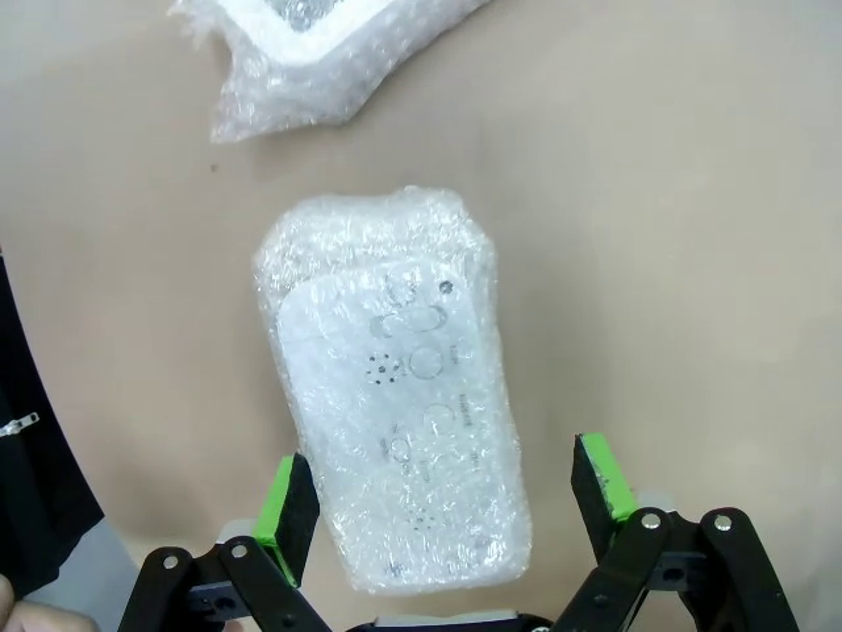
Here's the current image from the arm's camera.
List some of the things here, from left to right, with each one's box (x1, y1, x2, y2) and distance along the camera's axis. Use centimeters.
1. bubble wrapped white box: [172, 0, 489, 142], 14.1 cm
2. bubble wrapped white device: [254, 188, 532, 594], 15.8 cm

